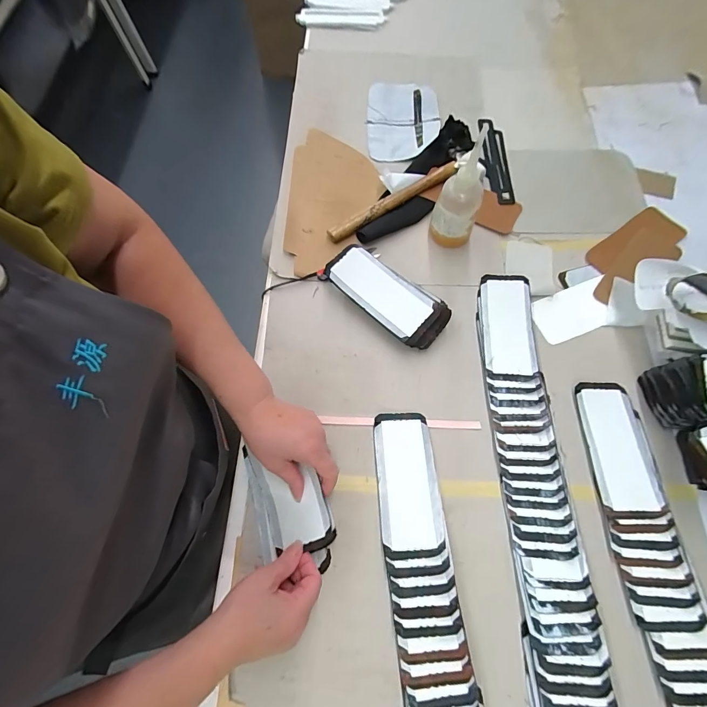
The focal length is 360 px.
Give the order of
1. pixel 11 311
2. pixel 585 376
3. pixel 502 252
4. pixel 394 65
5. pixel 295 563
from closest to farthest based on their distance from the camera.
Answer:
1. pixel 11 311
2. pixel 295 563
3. pixel 585 376
4. pixel 502 252
5. pixel 394 65

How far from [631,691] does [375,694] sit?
0.26 metres

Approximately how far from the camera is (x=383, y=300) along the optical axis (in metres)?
0.49

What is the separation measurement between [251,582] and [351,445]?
0.18m

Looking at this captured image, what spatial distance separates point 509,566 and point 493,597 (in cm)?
3.7

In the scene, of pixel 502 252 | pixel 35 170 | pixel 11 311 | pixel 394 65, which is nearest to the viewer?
pixel 11 311

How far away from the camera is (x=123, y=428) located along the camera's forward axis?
0.22 meters

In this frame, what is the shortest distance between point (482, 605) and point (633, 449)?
268mm

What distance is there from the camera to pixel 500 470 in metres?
0.45

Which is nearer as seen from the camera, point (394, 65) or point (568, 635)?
point (568, 635)

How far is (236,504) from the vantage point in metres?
0.43

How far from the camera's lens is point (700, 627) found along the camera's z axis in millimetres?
371

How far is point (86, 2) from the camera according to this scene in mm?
1353

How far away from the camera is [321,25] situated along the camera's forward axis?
0.76 m

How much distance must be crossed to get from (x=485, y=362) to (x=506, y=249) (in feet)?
0.67

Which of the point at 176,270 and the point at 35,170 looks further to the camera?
the point at 176,270

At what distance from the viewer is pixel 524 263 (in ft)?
1.83

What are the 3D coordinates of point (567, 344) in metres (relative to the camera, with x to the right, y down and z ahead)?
(0.306, -0.014, 0.512)

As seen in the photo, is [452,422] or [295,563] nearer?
[295,563]

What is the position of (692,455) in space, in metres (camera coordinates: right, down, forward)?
(0.432, 0.129, 0.455)

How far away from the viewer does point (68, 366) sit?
0.19m

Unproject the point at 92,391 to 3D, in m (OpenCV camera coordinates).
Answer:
(-0.149, 0.021, 0.205)

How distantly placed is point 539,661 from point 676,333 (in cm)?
42.0
